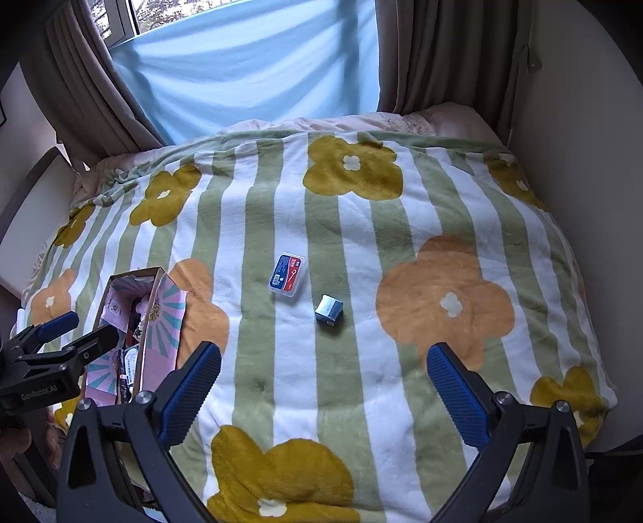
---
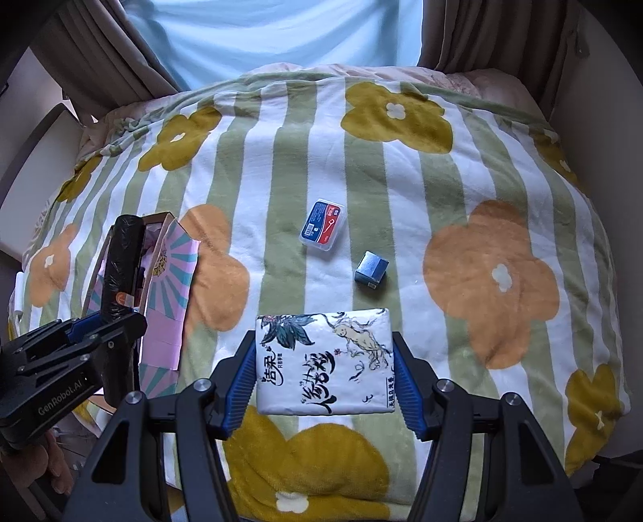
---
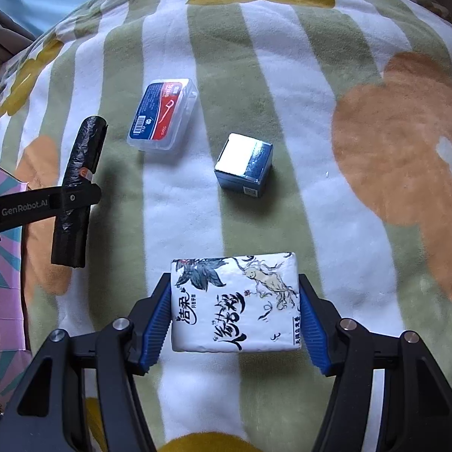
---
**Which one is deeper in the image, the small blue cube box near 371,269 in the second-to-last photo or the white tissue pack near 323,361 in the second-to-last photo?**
small blue cube box

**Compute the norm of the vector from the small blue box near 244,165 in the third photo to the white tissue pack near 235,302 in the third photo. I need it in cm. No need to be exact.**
11

